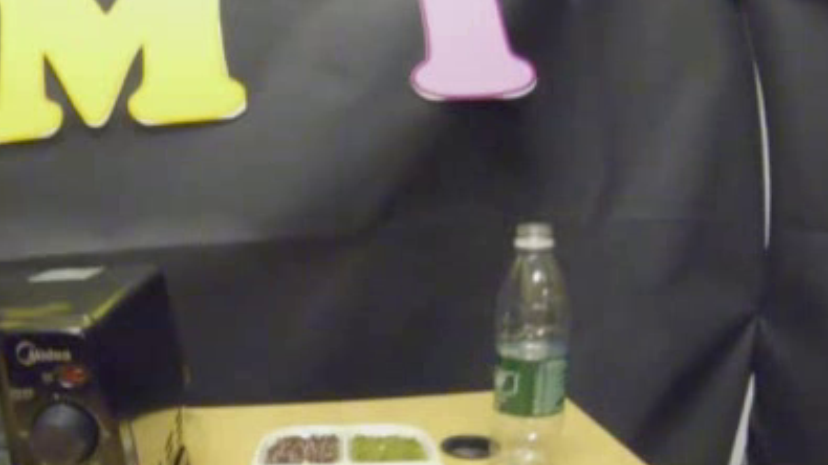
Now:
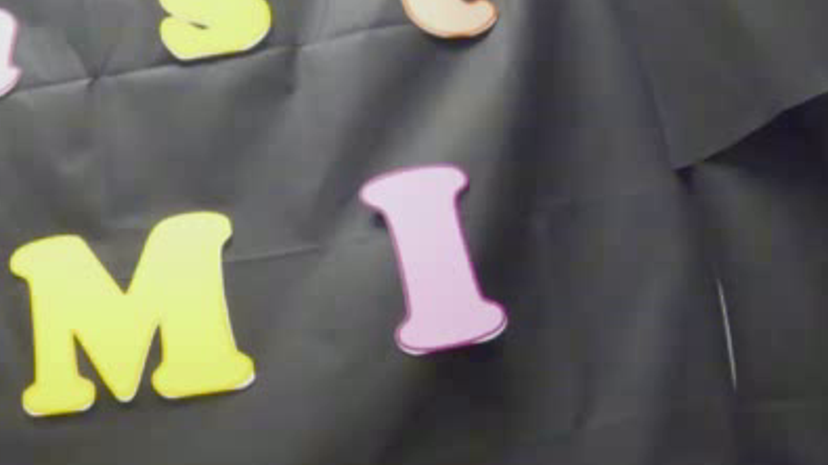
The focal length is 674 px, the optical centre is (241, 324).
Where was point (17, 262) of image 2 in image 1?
out of view
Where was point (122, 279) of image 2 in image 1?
[105, 0]
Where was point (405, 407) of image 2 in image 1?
[416, 154]
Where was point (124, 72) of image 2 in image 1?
out of view
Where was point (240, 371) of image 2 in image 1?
[229, 100]
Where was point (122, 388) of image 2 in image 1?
[93, 113]
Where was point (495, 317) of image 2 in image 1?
[524, 74]
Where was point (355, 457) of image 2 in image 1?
[352, 213]
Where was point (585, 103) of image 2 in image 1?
out of view
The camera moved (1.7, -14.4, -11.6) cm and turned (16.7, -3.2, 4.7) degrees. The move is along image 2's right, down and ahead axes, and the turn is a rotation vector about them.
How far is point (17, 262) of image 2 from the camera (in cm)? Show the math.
In image 1: out of view, so can't triangulate
Depth by eye: about 103.8 cm
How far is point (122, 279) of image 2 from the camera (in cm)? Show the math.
In image 1: (105, 0)
Lens distortion: too large to triangulate
Depth by eye: about 102.9 cm
